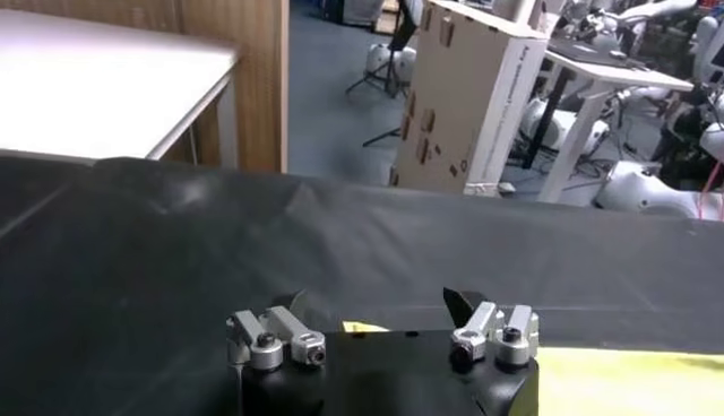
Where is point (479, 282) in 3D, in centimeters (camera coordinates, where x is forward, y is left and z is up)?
(30.4, -9.6, -5.9)

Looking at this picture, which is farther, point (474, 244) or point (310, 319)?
point (474, 244)

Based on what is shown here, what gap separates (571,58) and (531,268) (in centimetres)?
116.0

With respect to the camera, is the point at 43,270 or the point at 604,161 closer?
the point at 43,270

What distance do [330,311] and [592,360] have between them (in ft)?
0.59

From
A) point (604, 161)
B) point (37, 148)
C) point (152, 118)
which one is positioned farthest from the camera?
point (604, 161)

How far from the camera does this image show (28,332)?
0.709ft

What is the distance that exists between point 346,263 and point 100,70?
0.58 m

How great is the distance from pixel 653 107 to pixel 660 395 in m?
4.87

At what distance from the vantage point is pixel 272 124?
34.58 inches

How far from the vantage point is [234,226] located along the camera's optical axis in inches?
12.50

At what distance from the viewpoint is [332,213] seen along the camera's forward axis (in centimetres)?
35.2

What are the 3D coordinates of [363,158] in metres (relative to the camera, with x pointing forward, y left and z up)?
(2.191, -0.008, 0.297)

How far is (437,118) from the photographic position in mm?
1316

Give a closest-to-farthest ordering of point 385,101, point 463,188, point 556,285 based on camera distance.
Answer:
1. point 556,285
2. point 463,188
3. point 385,101

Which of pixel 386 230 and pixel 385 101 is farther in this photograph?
pixel 385 101

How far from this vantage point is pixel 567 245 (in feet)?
1.18

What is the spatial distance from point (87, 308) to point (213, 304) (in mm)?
76

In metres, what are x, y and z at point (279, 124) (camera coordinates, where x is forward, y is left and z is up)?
(0.861, 0.191, 0.196)

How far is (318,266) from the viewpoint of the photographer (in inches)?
11.56

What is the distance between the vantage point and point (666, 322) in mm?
295

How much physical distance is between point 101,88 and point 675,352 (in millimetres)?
735

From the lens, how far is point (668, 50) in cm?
365.6
